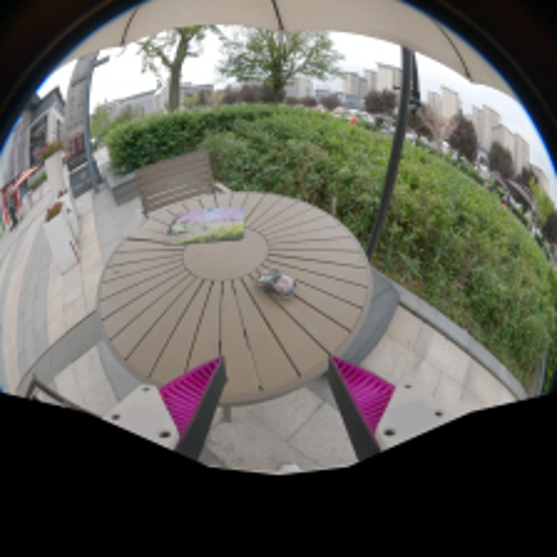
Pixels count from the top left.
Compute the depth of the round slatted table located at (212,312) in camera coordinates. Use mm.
About 467 millimeters from the camera.
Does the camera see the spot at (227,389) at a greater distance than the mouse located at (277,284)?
no
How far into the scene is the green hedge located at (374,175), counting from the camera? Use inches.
It's 62.9 inches away.
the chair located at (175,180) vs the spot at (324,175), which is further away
The spot at (324,175) sits farther back.
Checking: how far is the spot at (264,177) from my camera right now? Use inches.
The spot at (264,177) sits about 97.3 inches away.
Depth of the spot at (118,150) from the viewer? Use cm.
That's 220.5 centimeters.
